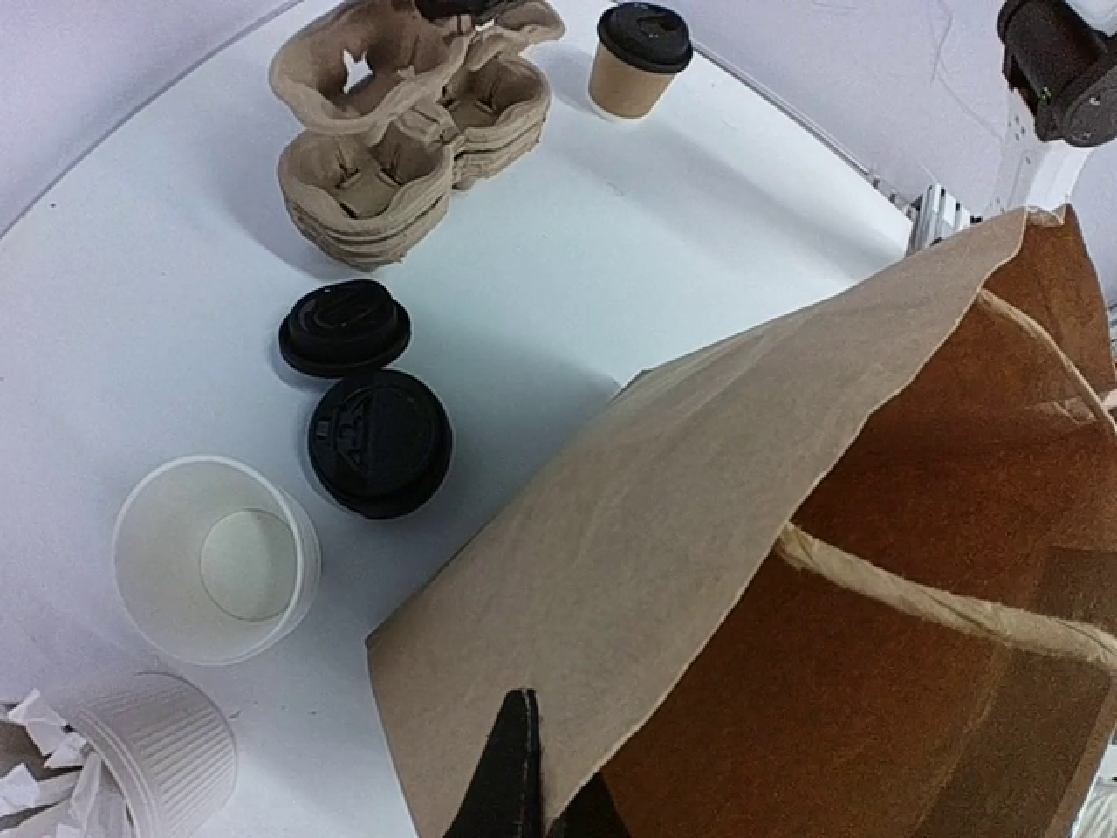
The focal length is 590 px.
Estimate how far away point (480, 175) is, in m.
0.421
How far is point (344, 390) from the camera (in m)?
0.353
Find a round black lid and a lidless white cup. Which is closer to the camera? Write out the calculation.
Round black lid: at (381, 437), depth ≈ 34.9 cm
Lidless white cup: at (215, 549), depth ≈ 29.1 cm
Depths: 29.1 < 34.9
Closer to the camera: lidless white cup
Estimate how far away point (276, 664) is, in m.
0.326
